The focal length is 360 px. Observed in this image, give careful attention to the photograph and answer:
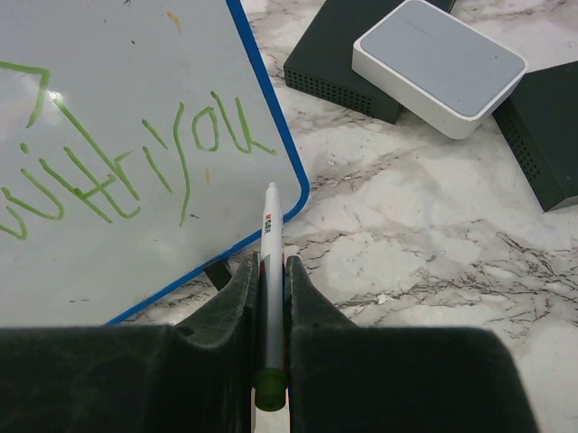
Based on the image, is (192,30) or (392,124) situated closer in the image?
(192,30)

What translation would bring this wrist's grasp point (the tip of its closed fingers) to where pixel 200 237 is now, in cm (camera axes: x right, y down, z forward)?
(-5.1, -0.8, 6.9)

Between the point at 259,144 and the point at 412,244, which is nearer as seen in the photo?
the point at 259,144

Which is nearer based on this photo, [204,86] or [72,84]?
[72,84]

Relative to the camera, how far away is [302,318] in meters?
0.085

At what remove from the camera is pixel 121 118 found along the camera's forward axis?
0.519 feet

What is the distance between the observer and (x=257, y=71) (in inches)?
6.84

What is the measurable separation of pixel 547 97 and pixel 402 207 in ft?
0.422

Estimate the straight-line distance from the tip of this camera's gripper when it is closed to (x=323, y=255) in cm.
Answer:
10.5

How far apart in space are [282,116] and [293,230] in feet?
0.299

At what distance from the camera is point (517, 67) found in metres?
0.234

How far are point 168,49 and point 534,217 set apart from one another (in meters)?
0.252

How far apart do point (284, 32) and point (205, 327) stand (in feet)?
1.053

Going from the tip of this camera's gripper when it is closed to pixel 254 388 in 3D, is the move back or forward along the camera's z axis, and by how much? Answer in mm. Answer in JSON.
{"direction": "back", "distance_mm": 59}

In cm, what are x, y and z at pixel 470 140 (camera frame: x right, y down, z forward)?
(13.8, -6.1, 27.1)

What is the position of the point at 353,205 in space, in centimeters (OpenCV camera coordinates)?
(4.5, -1.0, 26.1)

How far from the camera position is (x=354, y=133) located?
0.928ft

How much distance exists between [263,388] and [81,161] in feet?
0.442

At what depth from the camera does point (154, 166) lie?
17.8cm

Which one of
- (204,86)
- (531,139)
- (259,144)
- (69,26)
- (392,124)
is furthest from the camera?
(392,124)

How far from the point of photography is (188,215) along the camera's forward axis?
20.5 centimetres

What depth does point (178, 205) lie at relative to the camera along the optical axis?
198mm

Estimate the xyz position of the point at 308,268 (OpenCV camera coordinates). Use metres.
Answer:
(0.012, 0.034, 0.248)

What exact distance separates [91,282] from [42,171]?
0.073 meters

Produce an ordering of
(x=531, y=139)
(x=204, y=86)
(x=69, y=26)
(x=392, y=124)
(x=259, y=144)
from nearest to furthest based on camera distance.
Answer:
1. (x=69, y=26)
2. (x=204, y=86)
3. (x=259, y=144)
4. (x=531, y=139)
5. (x=392, y=124)

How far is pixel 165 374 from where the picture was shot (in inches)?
1.62

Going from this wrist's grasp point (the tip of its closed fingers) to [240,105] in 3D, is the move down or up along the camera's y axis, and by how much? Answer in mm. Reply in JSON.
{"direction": "up", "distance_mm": 77}
